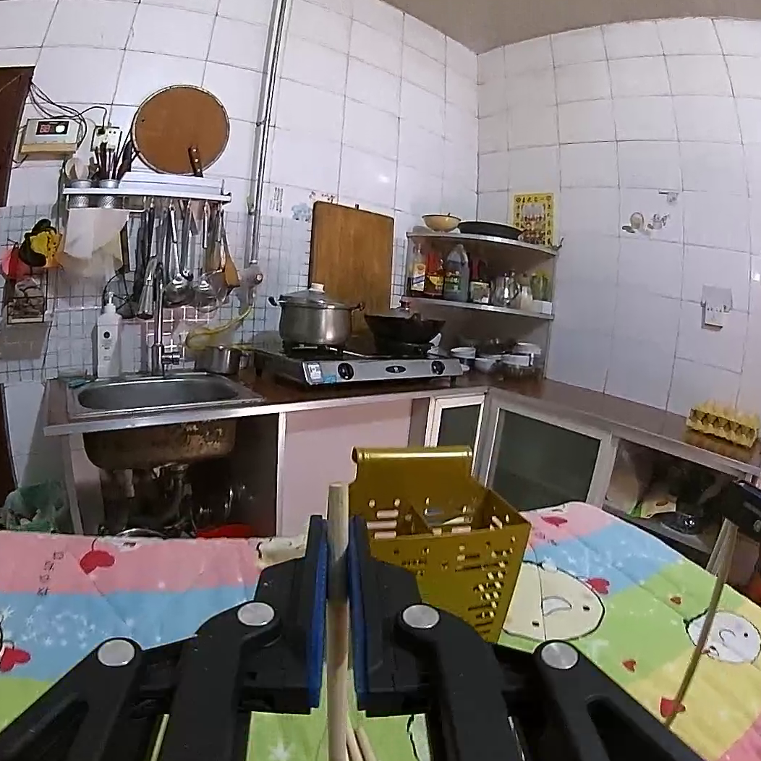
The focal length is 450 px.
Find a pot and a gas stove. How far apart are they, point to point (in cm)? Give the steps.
Pot: at (318, 319), depth ≈ 139.4 cm
Gas stove: at (358, 362), depth ≈ 139.8 cm
Offset across the image ≈ 18.5 cm
Depth offset = 139.8 - 139.4 = 0.4 cm
Straight-line distance = √(offset across the image² + depth offset²) = √(18.5² + 0.4²) = 18.5 cm
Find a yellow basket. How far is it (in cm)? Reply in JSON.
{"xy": [435, 521], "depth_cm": 38.7}
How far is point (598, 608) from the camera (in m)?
0.373
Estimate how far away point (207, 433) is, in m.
1.156
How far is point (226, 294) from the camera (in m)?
1.541
